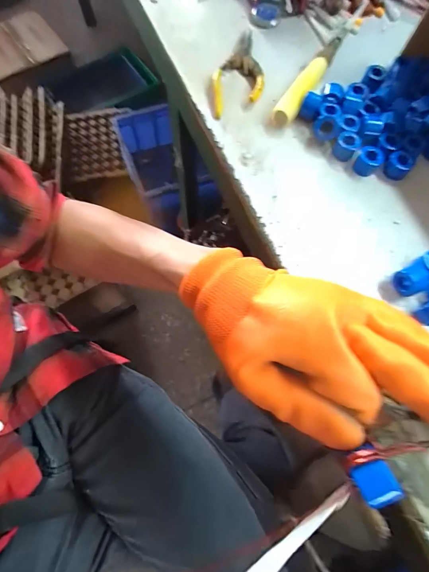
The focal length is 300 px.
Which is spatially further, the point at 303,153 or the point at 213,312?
the point at 303,153

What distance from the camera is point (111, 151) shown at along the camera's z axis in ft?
3.635

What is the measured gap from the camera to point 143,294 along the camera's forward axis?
102.6 centimetres

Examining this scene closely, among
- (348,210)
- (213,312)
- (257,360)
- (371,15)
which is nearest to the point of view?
(257,360)

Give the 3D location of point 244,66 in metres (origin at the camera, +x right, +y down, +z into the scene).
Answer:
(0.039, -0.281, 0.383)

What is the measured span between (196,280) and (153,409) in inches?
8.84

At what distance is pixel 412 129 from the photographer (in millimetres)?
343

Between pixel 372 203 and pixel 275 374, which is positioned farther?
pixel 372 203

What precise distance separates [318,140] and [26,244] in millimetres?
340

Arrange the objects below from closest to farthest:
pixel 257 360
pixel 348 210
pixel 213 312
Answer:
pixel 257 360, pixel 213 312, pixel 348 210

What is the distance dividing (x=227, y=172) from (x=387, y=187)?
0.181m

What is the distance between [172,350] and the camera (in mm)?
969

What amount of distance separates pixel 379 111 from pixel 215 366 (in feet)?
2.565

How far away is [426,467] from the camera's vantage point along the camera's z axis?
0.170 metres

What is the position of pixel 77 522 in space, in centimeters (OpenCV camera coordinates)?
(-16.3, 28.2, 35.6)

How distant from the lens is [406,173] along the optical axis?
34.1 centimetres

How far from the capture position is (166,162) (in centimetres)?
100.4

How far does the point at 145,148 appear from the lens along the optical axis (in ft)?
3.483

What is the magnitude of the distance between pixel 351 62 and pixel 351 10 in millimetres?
68

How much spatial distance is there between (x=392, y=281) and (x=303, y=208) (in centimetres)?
11.6

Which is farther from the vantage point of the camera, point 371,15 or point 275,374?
point 371,15

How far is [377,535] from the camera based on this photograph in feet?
0.543

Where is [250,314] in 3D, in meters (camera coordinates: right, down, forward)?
(0.024, 0.018, 0.194)
